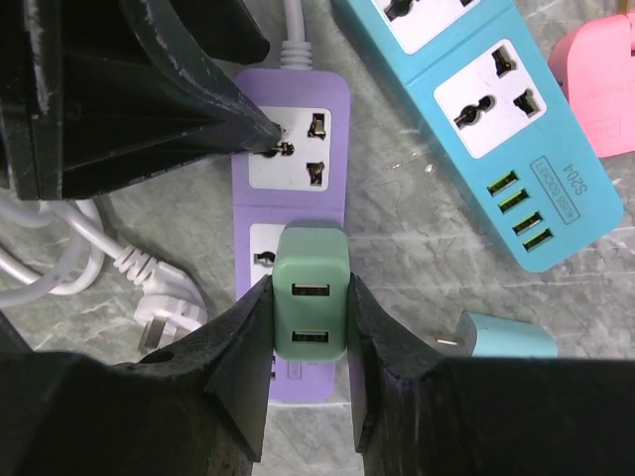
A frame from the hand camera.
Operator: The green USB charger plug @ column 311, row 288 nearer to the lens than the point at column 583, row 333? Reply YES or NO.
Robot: YES.
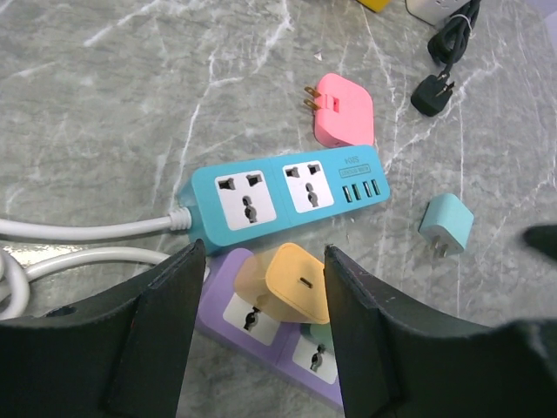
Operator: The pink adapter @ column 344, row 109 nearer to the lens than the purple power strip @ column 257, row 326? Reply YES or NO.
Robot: NO.
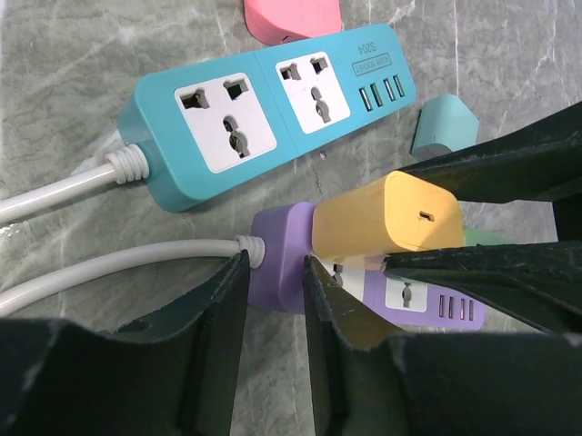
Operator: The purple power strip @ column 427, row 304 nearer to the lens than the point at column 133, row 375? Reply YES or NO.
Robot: NO.
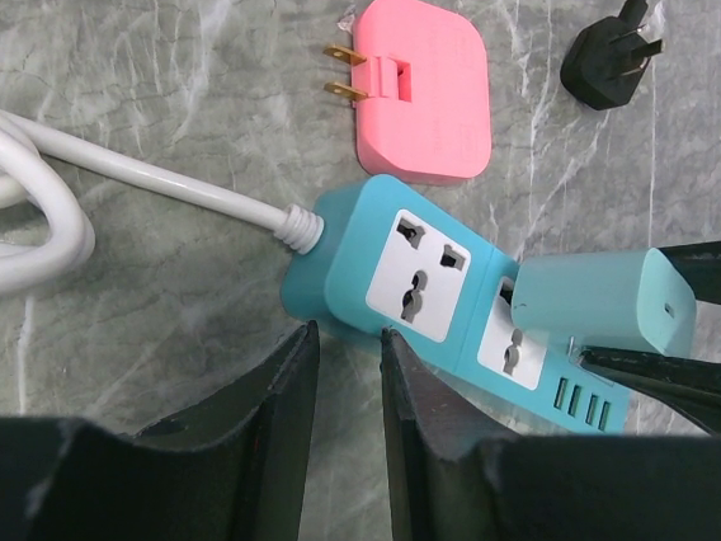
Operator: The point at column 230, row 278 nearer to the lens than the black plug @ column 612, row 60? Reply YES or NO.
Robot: YES.
